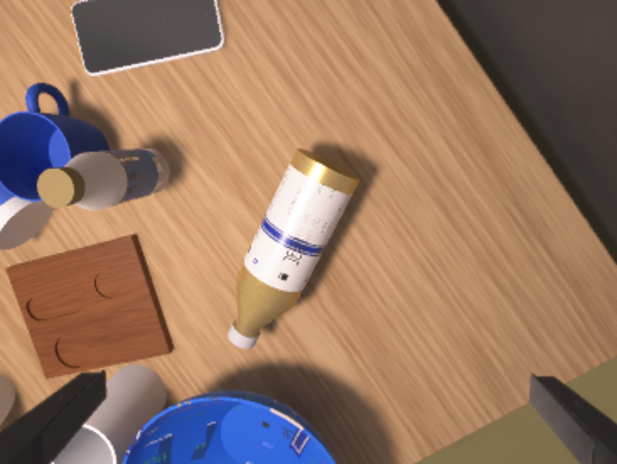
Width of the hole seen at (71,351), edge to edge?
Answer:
4 cm.
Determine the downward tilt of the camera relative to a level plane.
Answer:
74°.
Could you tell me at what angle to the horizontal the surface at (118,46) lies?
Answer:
0°.
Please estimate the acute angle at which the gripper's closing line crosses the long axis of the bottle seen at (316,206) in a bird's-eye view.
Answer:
64°.
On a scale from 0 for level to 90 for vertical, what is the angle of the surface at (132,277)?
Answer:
0°.
